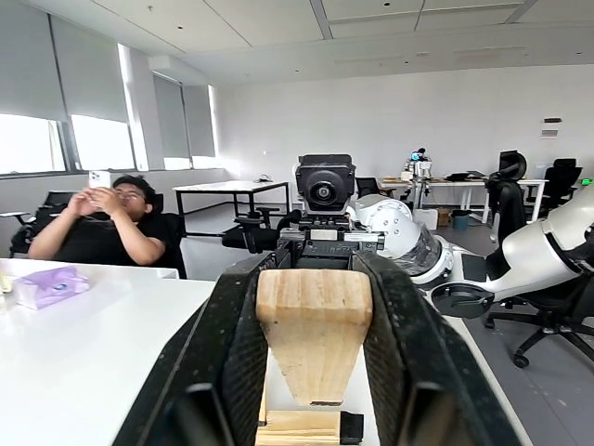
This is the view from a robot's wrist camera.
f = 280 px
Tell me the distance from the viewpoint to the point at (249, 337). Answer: ~6.7 centimetres
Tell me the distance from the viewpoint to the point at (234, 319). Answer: ~6.2 centimetres
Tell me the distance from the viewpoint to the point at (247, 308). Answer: ~6.8 centimetres
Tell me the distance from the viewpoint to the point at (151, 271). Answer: ~84.4 centimetres
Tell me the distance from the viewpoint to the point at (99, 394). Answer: ~40.0 centimetres
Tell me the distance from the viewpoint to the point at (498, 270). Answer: ~33.1 centimetres
